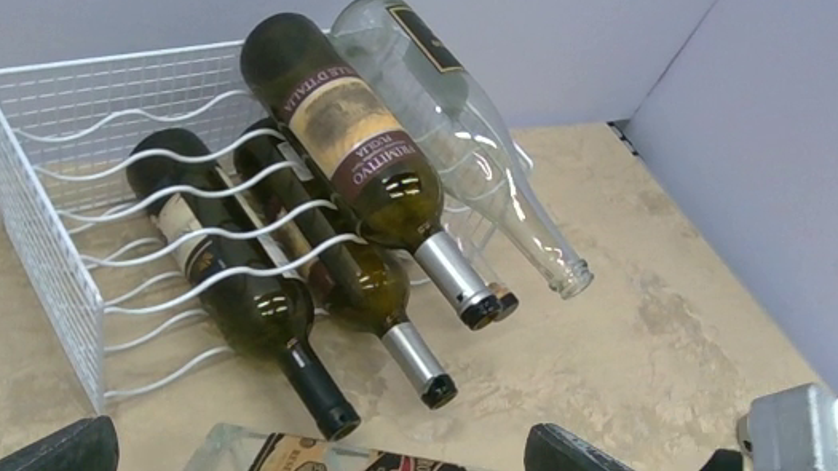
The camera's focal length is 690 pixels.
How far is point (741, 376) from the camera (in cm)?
71.5
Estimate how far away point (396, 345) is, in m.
0.55
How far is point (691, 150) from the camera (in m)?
0.90
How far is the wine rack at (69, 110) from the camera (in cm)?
50.4
